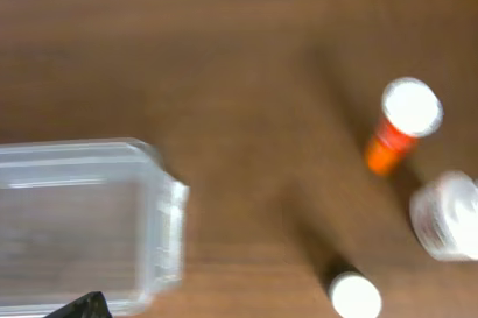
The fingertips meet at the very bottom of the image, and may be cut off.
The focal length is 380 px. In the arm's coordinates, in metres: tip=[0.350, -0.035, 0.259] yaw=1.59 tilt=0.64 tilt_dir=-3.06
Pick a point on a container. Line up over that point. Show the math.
Container: pixel (51, 217)
Spot straight below the gripper: (305, 269)
Error right in the picture ≈ -0.258 m
Error up in the picture ≈ 0.050 m
Picture right, in the arm's axes = (cos(yaw), sin(yaw)) = (cos(1.59), sin(1.59)) = (-0.019, 1.000)
Picture up, in the arm's axes = (-sin(yaw), cos(yaw)) = (-1.000, -0.019)
Move = error right × picture right + error up × picture up = -0.258 × (-0.019, 1.000) + 0.050 × (-1.000, -0.019) = (-0.045, -0.259) m
Goal = tip + move = (0.350, -0.035) + (-0.045, -0.259) = (0.305, -0.294) m
Distance to move = √((-0.045)² + (-0.259)²) = 0.263 m
Lined up to begin with (within 0.02 m)? 0.263 ≥ 0.02, so no
